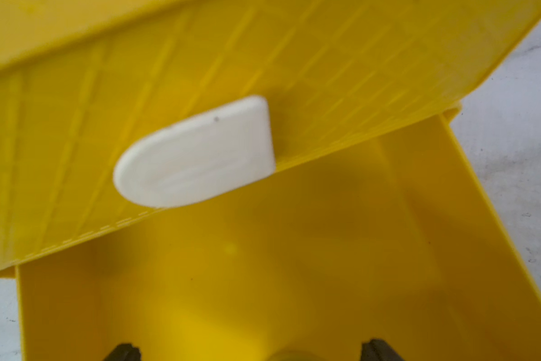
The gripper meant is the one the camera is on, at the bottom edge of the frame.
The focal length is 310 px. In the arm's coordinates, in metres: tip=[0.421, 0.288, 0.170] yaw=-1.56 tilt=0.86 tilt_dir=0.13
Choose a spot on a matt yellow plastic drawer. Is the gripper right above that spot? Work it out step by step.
Matt yellow plastic drawer: at (248, 276)
Going straight down, the gripper lands at: (266, 343)
Offset right in the image ≈ -0.010 m
Offset up in the image ≈ 0.031 m
Image right, in the arm's axes = (cos(yaw), sin(yaw)) = (cos(-1.56), sin(-1.56)) = (0.011, -1.000)
Image up, in the arm's axes = (-sin(yaw), cos(yaw)) = (1.000, 0.011)
Move = offset right * image right + offset up * image up = -0.010 * (0.011, -1.000) + 0.031 * (1.000, 0.011) = (0.031, 0.010) m
New position = tip + move = (0.421, 0.288) + (0.031, 0.010) = (0.452, 0.298) m
Length of the move = sqrt(0.031^2 + 0.010^2) = 0.033 m
Lined up (within 0.02 m)? 0.033 >= 0.02, so no
